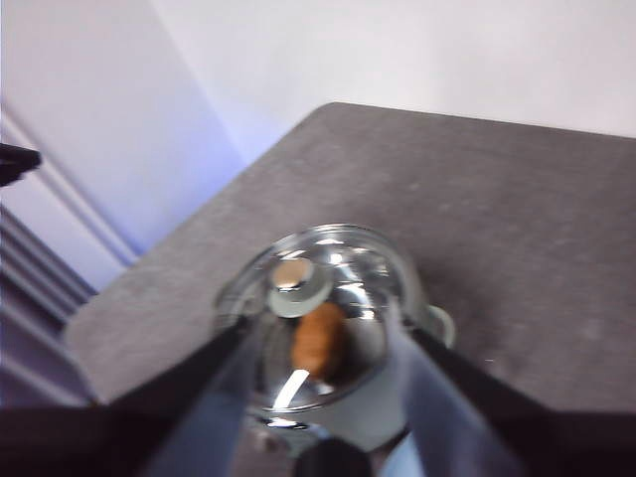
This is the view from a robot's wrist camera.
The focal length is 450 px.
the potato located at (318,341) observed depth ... 49.6 centimeters.
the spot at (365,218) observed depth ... 76.5 centimeters.
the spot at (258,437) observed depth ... 45.1 centimeters.
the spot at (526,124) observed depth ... 78.0 centimeters.
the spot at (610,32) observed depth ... 59.3 centimeters.
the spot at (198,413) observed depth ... 8.3 centimeters.
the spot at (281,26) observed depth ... 104.4 centimeters.
